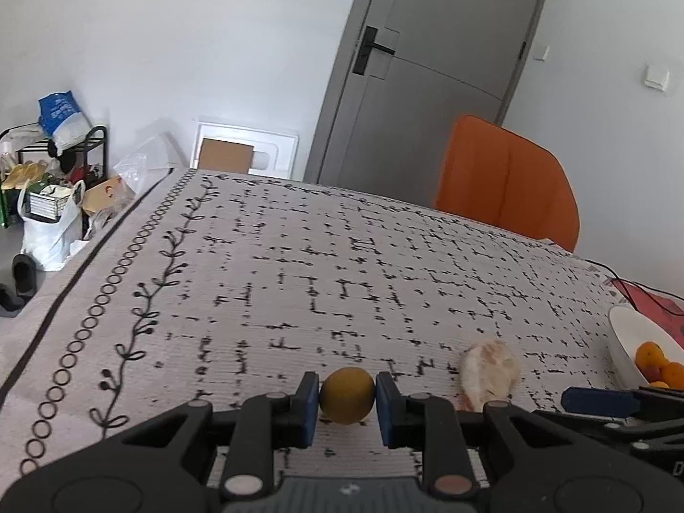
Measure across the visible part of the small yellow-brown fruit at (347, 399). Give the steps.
Actual span ≈ 2.3 cm
Edges: (347, 367), (347, 424)
Apparent span = 424 − 367 = 57 px
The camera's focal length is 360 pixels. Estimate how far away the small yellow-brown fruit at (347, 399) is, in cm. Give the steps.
Depth = focal length × actual span / apparent span = 360 × 2.3 / 57 = 14.5 cm
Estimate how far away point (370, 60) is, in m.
1.332
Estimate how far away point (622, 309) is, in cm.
33.2
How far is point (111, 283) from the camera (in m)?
0.202
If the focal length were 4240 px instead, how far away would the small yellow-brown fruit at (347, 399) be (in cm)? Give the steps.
Depth = focal length × actual span / apparent span = 4240 × 2.3 / 57 = 171.1 cm
